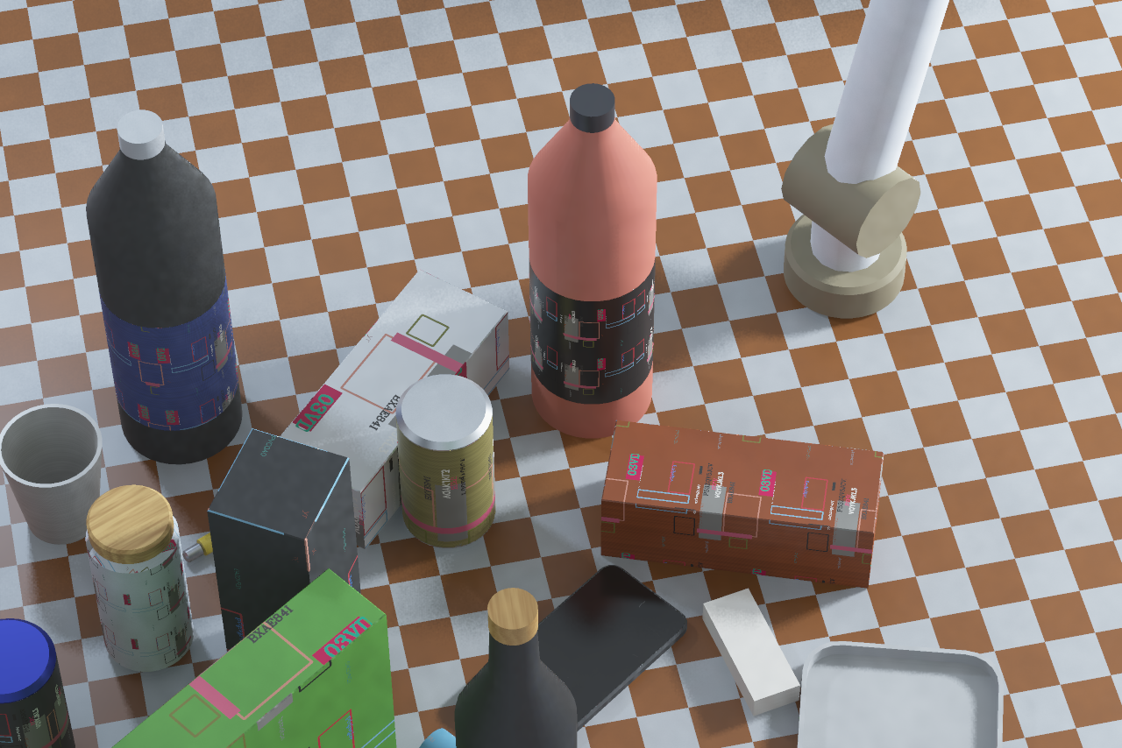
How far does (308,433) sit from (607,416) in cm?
21.9

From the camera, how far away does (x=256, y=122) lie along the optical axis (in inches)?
109.59

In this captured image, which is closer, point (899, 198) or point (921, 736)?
point (921, 736)

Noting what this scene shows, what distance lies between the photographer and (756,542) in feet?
8.15

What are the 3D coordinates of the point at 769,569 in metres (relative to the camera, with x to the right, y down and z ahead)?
(0.145, 0.137, 2.507)

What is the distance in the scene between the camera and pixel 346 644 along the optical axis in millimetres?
2247

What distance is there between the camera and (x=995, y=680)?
96.49 inches

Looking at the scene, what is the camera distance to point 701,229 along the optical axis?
271.3cm

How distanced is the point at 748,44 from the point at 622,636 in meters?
0.58

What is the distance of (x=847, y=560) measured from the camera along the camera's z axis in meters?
2.48

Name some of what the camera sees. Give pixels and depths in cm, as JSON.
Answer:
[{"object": "jar", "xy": [139, 578], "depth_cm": 237.4}, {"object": "bottle", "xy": [592, 271], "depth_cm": 244.3}]

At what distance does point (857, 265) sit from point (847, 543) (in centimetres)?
25.9

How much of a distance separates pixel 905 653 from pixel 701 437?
0.21 meters

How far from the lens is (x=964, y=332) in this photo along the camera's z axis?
2.65m

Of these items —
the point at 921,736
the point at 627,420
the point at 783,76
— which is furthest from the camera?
the point at 783,76

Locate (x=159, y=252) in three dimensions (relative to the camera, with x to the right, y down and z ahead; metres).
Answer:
(-0.267, -0.081, 2.395)

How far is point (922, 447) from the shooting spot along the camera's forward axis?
101.71 inches
